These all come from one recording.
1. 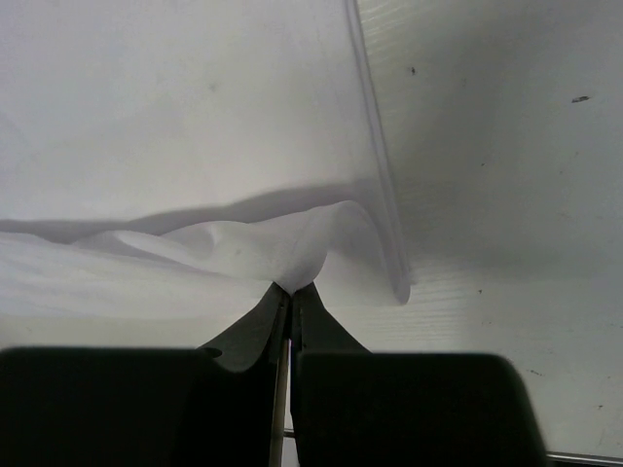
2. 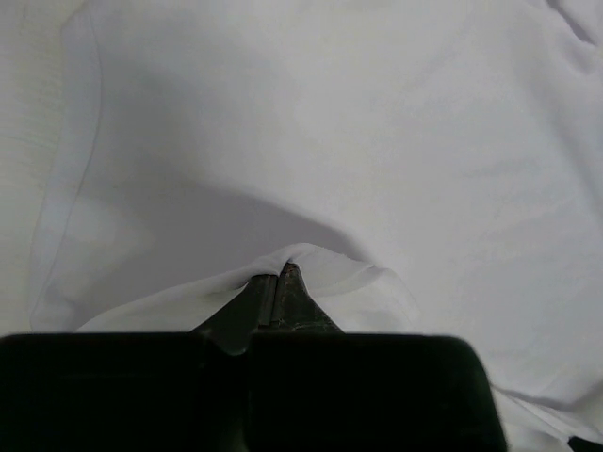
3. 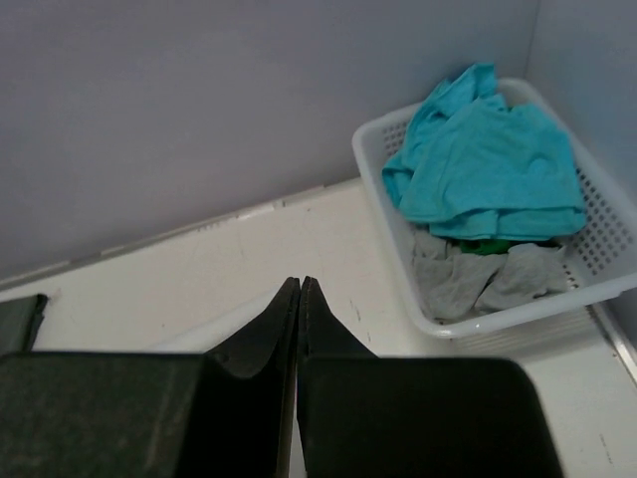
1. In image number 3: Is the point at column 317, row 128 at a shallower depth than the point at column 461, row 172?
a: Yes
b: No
b
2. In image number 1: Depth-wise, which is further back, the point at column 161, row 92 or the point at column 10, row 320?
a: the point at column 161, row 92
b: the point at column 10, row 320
b
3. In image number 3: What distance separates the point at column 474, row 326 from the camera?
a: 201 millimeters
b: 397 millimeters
b
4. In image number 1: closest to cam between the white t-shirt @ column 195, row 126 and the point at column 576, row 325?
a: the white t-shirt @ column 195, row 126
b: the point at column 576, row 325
a
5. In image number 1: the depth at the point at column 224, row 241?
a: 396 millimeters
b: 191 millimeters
b
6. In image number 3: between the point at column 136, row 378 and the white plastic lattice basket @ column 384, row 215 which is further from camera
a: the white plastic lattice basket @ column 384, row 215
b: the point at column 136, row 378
a
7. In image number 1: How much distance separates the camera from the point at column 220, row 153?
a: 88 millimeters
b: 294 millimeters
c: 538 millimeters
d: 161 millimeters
d
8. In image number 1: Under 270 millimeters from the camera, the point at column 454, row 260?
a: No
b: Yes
b
